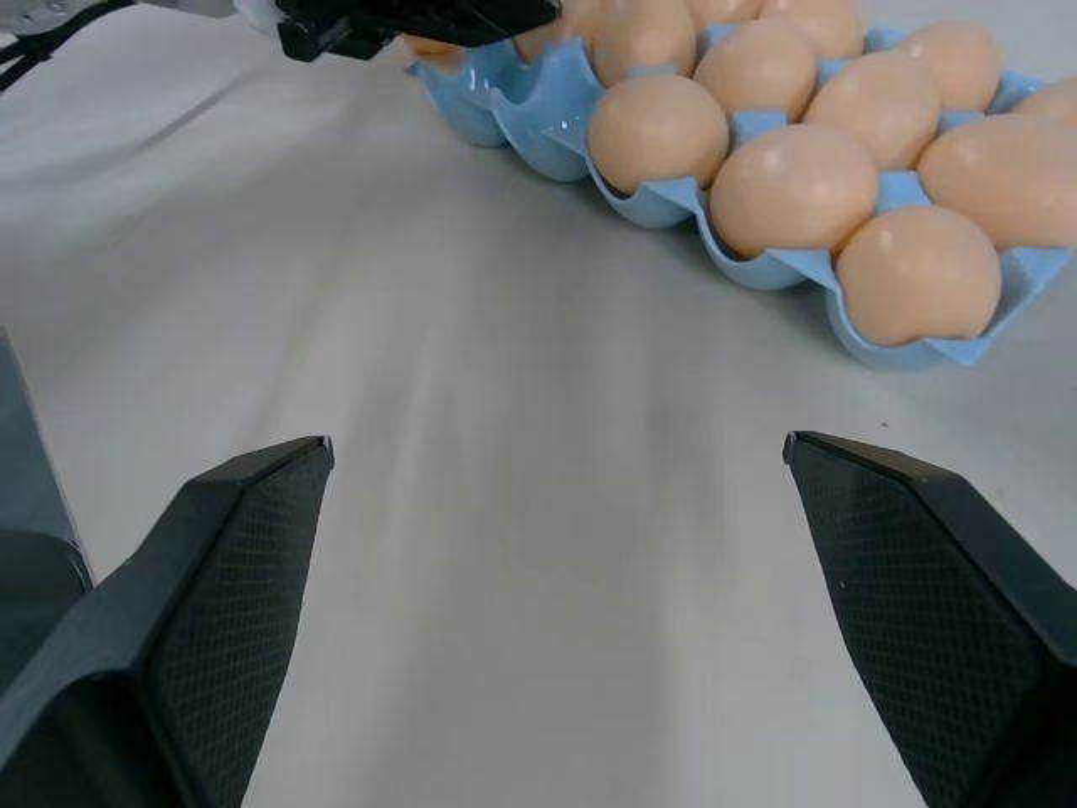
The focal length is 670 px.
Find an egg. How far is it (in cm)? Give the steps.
Position in the image: (798, 186)
Edges: (711, 197), (876, 180)
Apparent size = sqrt((876 - 711)**2 + (197 - 180)**2) = 166 px
Physical size ~ 4.6 cm
Distance = focal length * physical size / apparent size = 670 * 4.6 / 166 = 18.6 cm
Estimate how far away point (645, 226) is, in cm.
23.5
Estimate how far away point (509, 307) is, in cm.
22.6
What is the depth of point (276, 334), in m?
0.228
